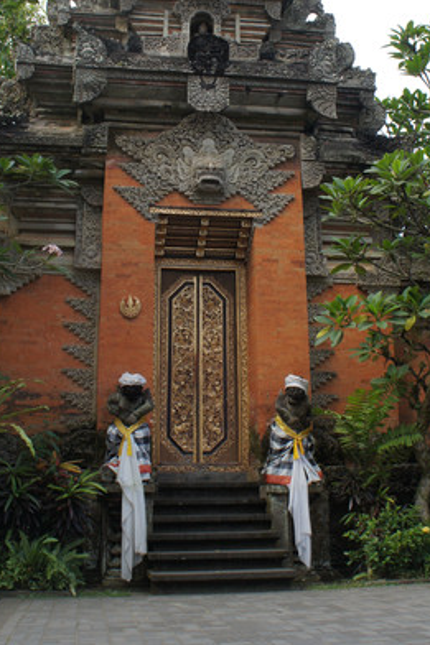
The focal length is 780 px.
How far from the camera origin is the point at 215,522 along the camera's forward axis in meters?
8.70

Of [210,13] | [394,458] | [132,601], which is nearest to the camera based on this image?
[132,601]

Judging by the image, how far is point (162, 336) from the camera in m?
9.95

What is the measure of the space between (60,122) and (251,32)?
128 inches

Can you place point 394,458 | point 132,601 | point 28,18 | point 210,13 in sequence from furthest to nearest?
1. point 28,18
2. point 210,13
3. point 394,458
4. point 132,601

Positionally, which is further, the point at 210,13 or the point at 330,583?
the point at 210,13

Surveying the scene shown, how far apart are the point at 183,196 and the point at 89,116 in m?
1.66

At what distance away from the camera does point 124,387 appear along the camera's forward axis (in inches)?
332

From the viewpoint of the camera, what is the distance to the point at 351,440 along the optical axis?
9038 millimetres

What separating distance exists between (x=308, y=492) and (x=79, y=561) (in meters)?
2.51

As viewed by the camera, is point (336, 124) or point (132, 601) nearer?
point (132, 601)

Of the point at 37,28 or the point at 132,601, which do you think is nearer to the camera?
the point at 132,601

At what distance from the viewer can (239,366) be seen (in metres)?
9.93

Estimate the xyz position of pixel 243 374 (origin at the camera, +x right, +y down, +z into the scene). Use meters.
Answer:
(0.35, 0.64, 9.90)

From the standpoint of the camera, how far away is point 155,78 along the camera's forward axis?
9.75 m

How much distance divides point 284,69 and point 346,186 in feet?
8.42

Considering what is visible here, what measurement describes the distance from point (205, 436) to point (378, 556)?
2.54m

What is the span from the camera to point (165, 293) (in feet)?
33.3

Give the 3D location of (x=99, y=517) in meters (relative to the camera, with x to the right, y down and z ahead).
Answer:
(-1.19, 2.01, 8.37)

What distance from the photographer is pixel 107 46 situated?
32.5ft

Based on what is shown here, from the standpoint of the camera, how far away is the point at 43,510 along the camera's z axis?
8.08 metres

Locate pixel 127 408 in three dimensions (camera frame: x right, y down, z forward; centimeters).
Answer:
(-92, 90, 839)

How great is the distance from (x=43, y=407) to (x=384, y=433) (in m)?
3.83
